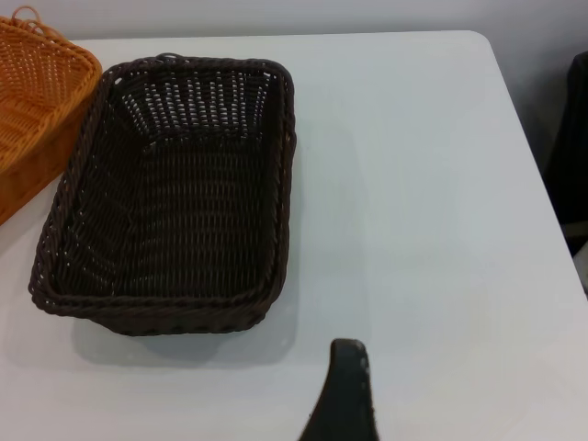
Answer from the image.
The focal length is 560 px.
Give the depth of the black basket seen at 175,203 relative to the camera. 0.591 meters.
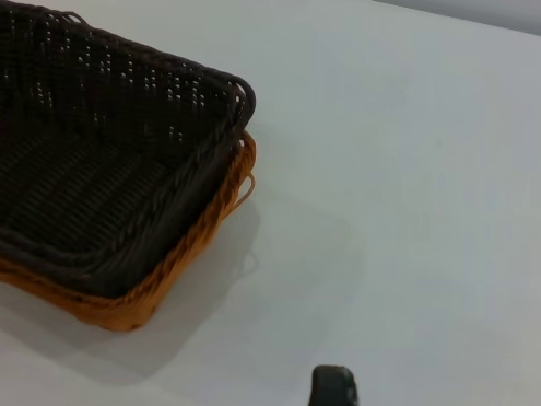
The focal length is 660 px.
Give the depth of the spot at pixel 195,18 relative to the camera. 0.744 meters.
